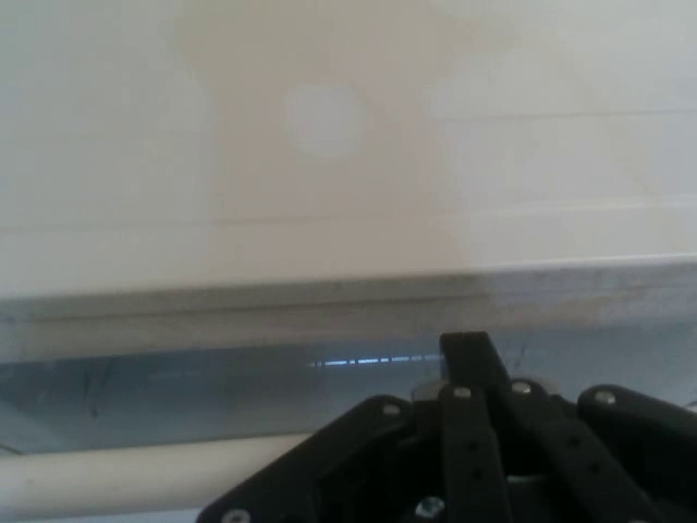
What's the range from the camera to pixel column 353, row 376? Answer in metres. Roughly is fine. 0.49 m
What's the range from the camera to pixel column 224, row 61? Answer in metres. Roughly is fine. 0.23 m
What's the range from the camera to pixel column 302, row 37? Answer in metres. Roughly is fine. 0.24 m
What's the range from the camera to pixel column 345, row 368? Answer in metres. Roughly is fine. 0.49 m
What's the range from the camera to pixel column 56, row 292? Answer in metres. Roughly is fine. 0.19 m
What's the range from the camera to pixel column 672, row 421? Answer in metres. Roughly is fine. 0.13 m
